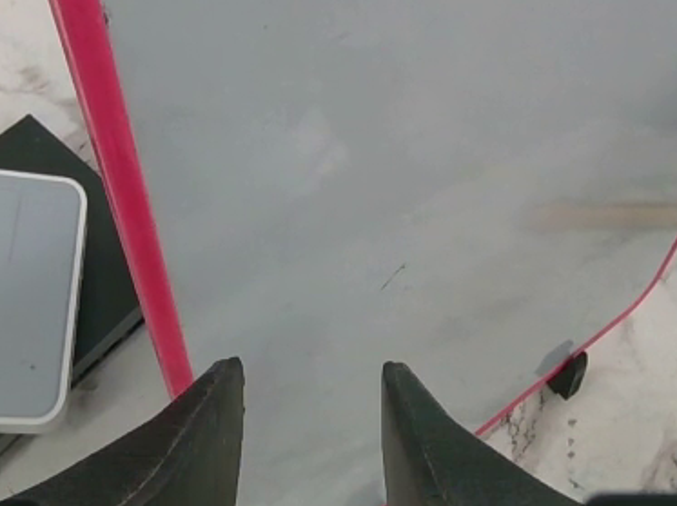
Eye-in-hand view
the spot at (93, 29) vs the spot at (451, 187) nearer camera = spot at (93, 29)
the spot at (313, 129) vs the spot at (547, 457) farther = spot at (547, 457)
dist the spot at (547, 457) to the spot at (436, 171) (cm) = 27
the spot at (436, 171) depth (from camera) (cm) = 18
